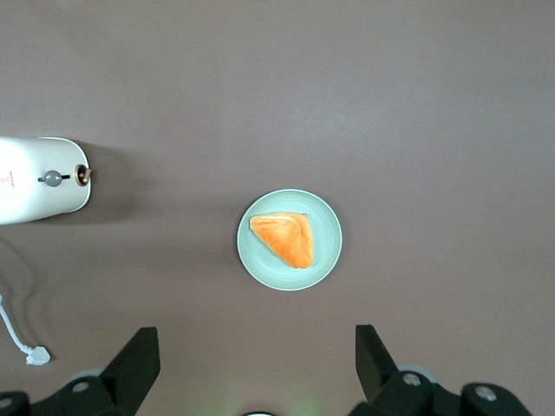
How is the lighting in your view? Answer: The scene is evenly lit, with soft shadows and a mild sheen on the surface.
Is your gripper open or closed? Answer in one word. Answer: Open
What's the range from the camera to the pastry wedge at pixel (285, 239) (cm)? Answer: around 61.9 cm
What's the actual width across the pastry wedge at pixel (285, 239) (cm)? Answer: around 10.1 cm
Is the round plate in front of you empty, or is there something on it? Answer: It isn't empty; a golden, wedge-shaped piece of food is on it.
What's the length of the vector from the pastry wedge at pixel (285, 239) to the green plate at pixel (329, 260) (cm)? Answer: around 10.3 cm
